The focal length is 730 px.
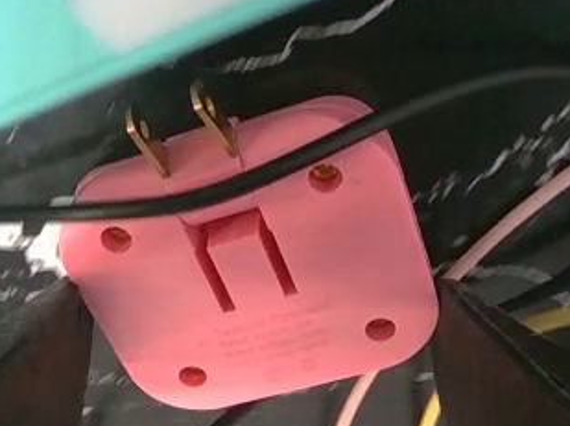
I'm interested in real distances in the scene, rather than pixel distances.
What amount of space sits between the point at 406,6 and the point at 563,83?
3.3 centimetres

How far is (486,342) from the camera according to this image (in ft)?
0.35

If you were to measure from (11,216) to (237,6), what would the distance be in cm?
8.8

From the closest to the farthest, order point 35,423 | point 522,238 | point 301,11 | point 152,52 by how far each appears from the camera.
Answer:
point 152,52, point 35,423, point 301,11, point 522,238

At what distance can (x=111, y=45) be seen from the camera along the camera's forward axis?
82 mm

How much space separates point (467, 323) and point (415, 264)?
1.6cm

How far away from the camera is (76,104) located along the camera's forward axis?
0.13 metres

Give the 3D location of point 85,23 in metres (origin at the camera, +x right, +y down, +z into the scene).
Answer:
(-0.023, -0.022, 0.081)

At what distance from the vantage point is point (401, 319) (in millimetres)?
134

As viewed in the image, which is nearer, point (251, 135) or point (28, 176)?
point (251, 135)

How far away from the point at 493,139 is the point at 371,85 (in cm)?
2.6

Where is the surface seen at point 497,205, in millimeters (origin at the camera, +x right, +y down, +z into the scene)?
(42, -2, 146)

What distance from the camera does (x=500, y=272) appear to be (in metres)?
0.15

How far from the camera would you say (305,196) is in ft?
0.40

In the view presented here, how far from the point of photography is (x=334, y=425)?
0.590ft

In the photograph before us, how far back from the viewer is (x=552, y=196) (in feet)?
0.47

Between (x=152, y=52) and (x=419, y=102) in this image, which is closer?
(x=152, y=52)

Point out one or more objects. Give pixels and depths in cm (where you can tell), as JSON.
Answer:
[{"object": "pink plug", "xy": [262, 272], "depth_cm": 12.9}, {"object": "black cable", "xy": [476, 83]}]
